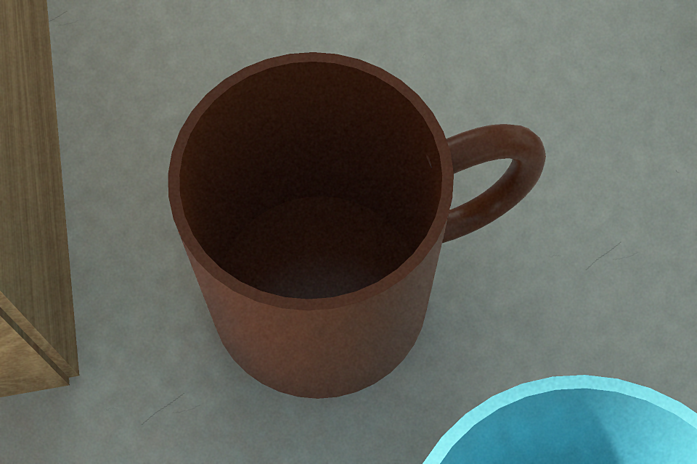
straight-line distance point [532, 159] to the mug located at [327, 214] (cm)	8.8
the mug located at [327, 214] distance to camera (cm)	36.7
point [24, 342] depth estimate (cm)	30.0
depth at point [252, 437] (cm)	34.1
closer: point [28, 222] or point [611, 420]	point [611, 420]
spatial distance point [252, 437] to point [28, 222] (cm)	9.9
